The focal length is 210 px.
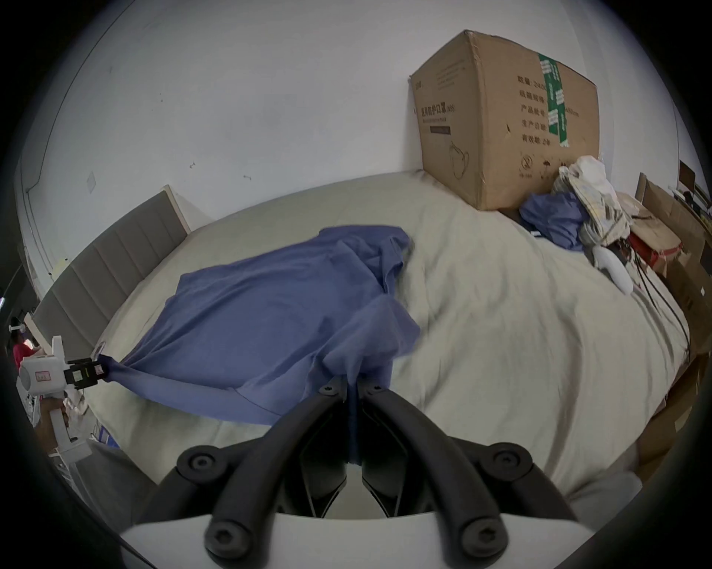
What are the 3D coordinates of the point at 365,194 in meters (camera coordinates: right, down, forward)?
(0.032, -0.325, 0.711)

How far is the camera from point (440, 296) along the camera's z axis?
0.939ft

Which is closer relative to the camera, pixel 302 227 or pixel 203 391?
pixel 203 391

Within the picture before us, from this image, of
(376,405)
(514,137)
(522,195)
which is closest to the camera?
(376,405)

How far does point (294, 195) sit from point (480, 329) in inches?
38.93

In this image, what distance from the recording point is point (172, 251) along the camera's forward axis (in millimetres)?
889

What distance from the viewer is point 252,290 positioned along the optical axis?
0.369 metres

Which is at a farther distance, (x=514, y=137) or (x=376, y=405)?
(x=514, y=137)

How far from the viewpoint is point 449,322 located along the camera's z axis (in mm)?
250

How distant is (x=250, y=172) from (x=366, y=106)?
0.689 m

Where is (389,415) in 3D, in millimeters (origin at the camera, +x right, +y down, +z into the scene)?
(12, 49, 69)

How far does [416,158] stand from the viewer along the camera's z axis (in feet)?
3.036

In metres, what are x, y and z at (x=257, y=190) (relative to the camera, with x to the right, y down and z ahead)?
(-0.552, -0.526, 1.018)

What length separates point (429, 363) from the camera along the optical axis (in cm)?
21.6

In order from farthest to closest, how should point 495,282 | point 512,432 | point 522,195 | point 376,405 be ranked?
point 522,195, point 495,282, point 512,432, point 376,405

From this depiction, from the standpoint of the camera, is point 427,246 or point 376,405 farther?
point 427,246

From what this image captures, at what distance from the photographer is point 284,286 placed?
1.176 ft

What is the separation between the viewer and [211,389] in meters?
0.204

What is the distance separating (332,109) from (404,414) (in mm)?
1130

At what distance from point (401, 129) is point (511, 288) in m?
0.951

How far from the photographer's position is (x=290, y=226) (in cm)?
61.2

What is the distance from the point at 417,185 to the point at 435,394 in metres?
0.723

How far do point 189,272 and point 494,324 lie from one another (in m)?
0.802
